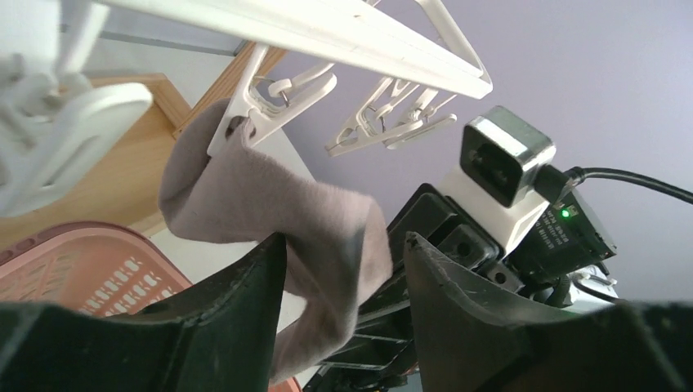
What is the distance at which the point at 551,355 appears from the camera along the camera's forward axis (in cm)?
4.7

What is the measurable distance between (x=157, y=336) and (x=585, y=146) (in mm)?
805

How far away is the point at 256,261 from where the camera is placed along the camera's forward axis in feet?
0.350

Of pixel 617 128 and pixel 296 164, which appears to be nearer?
pixel 617 128

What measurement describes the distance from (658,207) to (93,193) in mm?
980

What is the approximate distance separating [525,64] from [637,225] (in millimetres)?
398

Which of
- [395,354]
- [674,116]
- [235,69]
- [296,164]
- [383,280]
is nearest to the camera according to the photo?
[383,280]

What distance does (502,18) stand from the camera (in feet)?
2.218

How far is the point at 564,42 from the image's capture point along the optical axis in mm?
646

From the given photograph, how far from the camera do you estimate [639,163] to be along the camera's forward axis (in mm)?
656

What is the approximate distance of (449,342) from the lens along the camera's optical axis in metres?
0.083

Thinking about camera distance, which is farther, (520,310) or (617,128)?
(617,128)

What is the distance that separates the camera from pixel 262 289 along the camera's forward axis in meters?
0.107

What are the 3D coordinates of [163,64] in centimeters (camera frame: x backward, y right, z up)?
(-70.7, -37.6, 26.9)

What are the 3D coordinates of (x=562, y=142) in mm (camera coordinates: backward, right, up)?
(-692, 425, 109)

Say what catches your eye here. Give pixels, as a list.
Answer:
- clip (273, 103)
- taupe-grey sock (270, 191)

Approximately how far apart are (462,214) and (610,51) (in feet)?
2.119

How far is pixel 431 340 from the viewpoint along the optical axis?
10.1 centimetres
